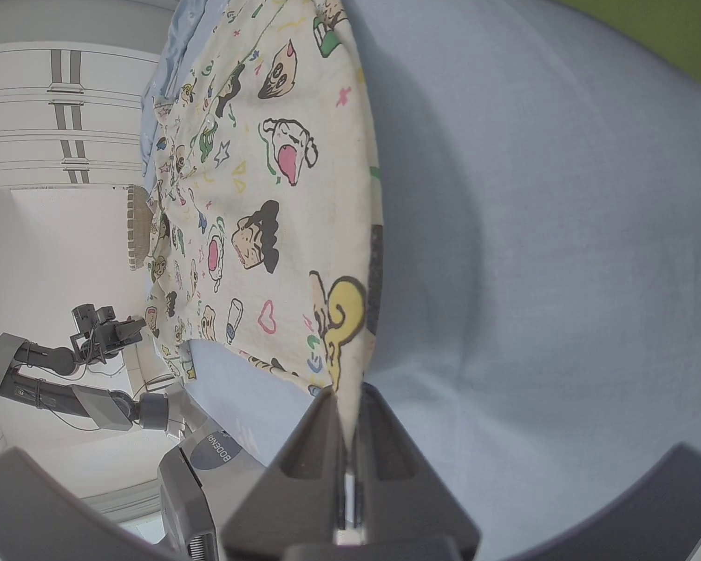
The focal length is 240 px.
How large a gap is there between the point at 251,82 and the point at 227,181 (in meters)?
0.078

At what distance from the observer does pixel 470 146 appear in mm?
63

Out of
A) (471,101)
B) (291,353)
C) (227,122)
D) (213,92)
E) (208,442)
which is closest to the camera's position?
(471,101)

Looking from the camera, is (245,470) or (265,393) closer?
(265,393)

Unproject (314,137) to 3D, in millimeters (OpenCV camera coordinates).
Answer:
(-16, -63, 94)

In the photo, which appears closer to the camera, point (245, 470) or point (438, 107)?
point (438, 107)

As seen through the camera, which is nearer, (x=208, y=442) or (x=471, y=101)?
(x=471, y=101)

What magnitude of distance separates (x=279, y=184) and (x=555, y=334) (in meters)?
0.133

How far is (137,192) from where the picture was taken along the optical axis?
1.676 feet

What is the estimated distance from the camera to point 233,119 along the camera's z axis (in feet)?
0.489

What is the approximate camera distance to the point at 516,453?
0.063 metres

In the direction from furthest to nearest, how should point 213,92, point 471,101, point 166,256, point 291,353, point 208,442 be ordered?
point 166,256 > point 208,442 > point 213,92 > point 291,353 > point 471,101

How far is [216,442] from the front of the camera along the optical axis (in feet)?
0.813

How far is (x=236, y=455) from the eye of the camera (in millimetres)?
220

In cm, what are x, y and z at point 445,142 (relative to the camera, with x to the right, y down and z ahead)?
(3.1, -4.5, 6.8)

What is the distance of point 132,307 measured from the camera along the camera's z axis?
7.714 ft

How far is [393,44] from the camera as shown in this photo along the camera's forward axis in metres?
0.072

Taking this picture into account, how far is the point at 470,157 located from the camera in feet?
0.210

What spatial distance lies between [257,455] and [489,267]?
0.255 metres

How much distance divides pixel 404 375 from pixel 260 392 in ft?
0.447

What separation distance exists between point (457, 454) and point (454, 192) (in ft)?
0.315

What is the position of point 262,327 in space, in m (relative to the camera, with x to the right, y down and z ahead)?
(-0.057, 0.031, 0.149)

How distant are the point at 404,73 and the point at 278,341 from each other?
148 mm
